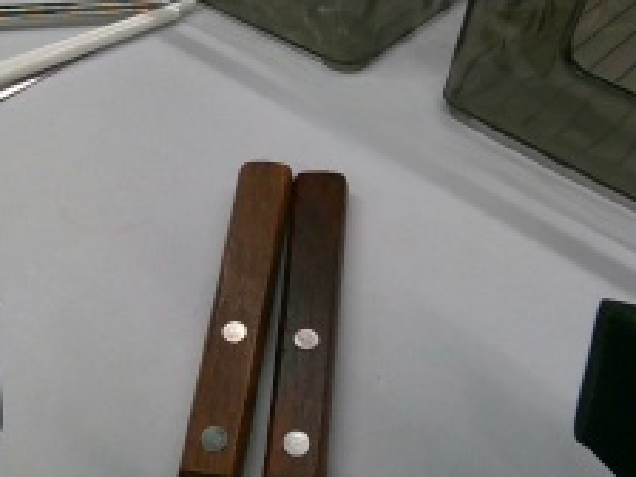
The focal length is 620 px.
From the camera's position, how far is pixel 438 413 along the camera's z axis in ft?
0.48

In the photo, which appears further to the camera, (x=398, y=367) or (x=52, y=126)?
(x=52, y=126)

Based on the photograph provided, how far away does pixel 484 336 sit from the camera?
0.16m

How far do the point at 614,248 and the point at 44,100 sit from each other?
19.5 cm

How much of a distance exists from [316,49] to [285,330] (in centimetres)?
13.0

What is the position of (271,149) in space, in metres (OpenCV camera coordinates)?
(-0.016, -0.030, 0.207)

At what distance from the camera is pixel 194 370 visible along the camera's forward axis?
0.493 ft

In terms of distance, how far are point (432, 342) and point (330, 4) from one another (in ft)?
0.42

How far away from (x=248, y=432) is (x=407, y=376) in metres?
0.04

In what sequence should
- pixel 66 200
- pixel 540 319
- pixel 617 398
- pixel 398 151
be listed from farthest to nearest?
pixel 398 151, pixel 66 200, pixel 540 319, pixel 617 398

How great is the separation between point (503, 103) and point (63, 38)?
175 millimetres

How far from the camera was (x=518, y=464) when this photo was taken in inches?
5.52

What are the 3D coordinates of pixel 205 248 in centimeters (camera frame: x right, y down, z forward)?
(-3.3, 0.3, 17.7)

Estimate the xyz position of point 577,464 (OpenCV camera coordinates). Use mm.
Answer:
(56, 49, 141)

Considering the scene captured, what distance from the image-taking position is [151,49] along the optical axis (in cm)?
24.4

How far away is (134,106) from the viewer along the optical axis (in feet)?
0.72

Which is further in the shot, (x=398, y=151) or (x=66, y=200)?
(x=398, y=151)

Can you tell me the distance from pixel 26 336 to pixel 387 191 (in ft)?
0.37

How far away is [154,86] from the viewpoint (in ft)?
0.75

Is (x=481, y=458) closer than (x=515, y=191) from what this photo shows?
Yes

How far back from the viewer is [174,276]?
0.555 feet

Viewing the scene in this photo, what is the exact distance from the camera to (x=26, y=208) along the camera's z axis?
0.603 feet

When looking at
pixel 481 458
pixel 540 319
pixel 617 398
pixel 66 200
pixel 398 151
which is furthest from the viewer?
pixel 398 151
